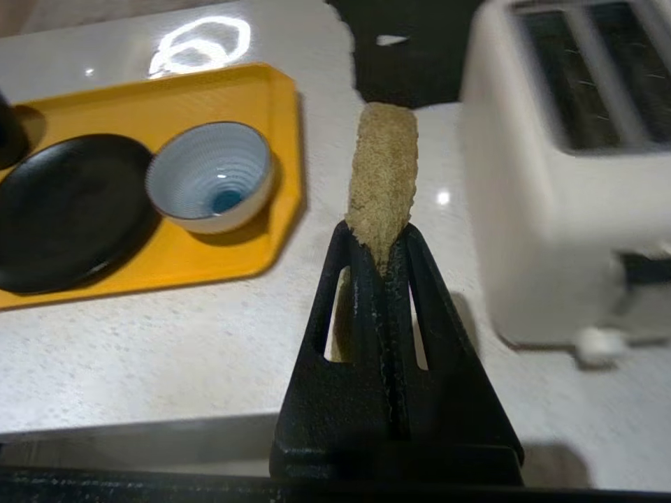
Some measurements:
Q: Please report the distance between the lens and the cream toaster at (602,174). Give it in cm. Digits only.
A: 22.0
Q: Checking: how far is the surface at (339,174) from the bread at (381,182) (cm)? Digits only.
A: 33.9
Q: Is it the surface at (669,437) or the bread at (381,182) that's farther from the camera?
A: surface at (669,437)
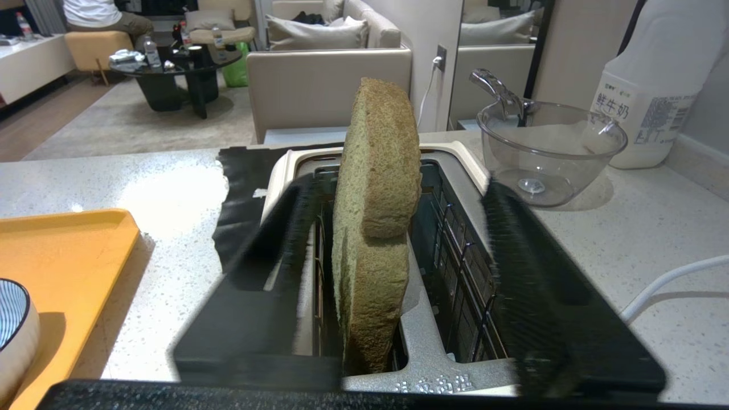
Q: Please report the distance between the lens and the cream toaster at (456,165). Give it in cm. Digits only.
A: 22.2
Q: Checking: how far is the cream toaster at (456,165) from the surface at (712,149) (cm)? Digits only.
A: 49.7
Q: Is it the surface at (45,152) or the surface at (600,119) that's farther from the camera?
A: surface at (45,152)
